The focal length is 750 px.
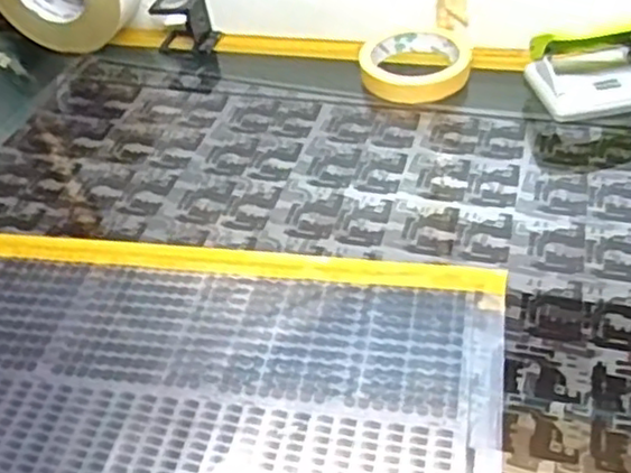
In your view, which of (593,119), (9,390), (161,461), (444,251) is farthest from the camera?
(593,119)

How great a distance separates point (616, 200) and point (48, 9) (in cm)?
59.4

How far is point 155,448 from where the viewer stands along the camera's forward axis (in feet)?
1.406

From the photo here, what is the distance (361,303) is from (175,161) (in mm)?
226

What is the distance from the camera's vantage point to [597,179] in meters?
0.565

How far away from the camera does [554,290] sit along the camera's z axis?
48.9 cm

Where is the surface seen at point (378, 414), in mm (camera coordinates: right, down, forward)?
(36, 102, 432)

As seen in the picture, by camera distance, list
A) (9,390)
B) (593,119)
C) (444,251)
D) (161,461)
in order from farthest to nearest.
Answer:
1. (593,119)
2. (444,251)
3. (9,390)
4. (161,461)

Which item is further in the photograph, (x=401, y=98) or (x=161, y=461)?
(x=401, y=98)

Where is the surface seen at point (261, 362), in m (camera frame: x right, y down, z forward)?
(-0.033, 0.078, 0.467)

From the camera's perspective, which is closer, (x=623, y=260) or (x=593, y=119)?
(x=623, y=260)

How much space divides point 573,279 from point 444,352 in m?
0.107

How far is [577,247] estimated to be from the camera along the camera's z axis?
51.6 cm

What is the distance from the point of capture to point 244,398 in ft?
1.472

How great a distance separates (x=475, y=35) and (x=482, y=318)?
0.347 meters

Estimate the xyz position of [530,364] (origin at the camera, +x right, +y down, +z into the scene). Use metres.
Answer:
(0.129, 0.077, 0.448)

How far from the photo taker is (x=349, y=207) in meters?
0.566

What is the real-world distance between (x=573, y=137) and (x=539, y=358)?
0.231m

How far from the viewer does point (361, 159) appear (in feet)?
1.990

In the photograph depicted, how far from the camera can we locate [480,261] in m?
0.514

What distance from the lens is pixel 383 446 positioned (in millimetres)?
416

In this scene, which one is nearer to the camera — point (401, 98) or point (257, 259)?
point (257, 259)

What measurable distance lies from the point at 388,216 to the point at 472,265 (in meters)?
0.078
